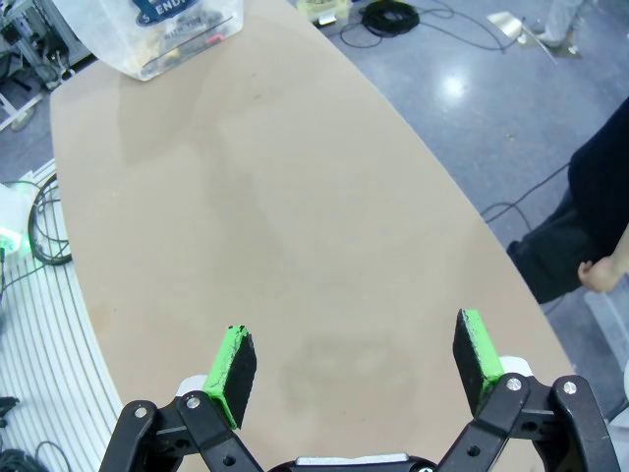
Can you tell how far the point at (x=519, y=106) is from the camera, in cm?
175.8
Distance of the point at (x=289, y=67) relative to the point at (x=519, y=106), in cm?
175.6
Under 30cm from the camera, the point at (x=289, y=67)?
No.
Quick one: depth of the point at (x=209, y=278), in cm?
48.4
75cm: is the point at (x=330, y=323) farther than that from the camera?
No.
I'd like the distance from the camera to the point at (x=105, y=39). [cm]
48.6
